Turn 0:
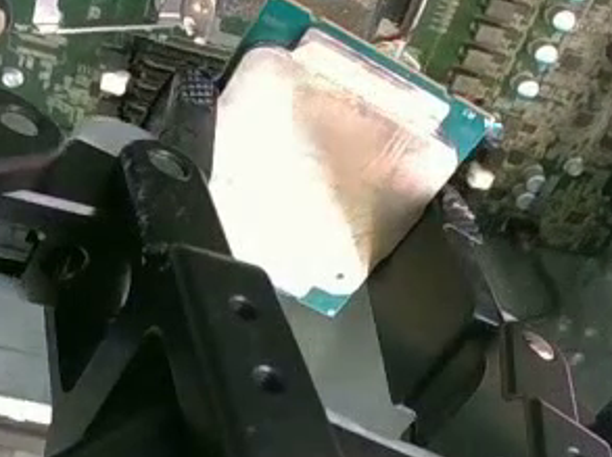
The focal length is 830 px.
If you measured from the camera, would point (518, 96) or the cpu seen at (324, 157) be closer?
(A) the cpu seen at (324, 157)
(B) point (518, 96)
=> A
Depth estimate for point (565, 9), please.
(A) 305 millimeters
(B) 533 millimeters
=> A
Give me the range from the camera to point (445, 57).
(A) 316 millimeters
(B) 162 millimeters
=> A
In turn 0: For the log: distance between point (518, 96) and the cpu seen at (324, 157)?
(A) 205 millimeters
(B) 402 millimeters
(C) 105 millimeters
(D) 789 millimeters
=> A
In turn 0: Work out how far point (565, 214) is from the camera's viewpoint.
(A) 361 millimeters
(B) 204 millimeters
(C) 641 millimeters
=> A
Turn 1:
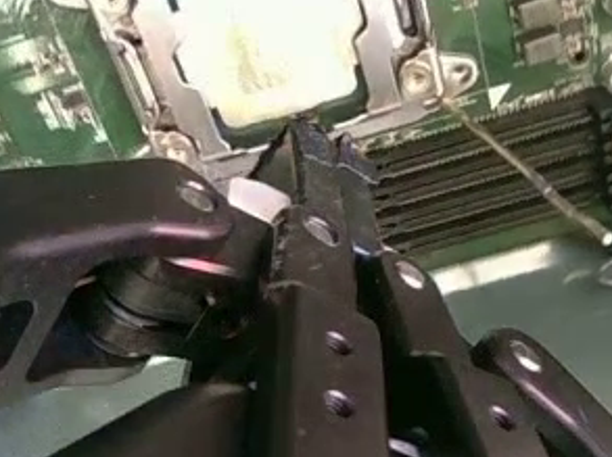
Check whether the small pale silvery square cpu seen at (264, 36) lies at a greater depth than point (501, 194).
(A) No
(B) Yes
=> A
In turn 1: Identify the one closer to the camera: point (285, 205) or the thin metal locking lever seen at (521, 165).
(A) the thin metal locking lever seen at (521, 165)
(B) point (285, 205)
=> B
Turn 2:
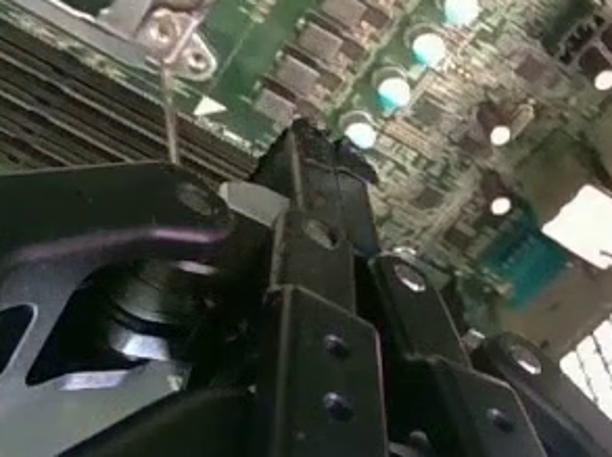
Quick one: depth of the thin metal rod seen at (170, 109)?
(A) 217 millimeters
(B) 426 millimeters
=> A
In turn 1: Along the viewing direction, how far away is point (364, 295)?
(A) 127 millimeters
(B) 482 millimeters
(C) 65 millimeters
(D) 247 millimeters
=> A
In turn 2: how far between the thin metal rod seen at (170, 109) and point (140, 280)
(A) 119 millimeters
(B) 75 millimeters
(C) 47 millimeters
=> A
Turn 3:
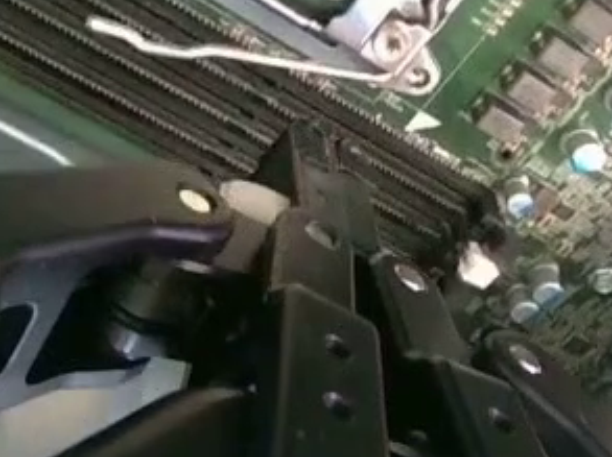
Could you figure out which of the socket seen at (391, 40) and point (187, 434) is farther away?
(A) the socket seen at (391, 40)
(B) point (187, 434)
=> A
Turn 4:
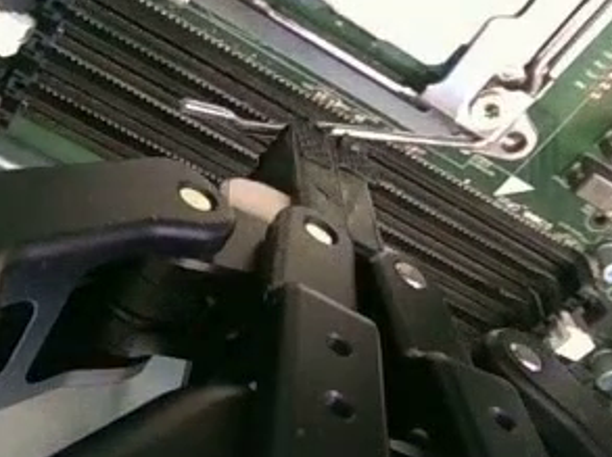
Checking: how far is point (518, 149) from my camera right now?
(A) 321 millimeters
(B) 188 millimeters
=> B
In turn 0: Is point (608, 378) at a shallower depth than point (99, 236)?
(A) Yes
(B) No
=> B
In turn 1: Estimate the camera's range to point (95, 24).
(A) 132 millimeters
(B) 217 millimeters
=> B
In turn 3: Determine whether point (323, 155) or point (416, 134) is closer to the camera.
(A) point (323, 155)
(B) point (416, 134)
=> A
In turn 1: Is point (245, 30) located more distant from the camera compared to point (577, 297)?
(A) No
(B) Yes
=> A
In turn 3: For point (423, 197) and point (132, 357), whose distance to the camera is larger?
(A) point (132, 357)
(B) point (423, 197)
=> B
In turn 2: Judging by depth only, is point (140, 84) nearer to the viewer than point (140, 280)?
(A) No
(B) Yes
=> A
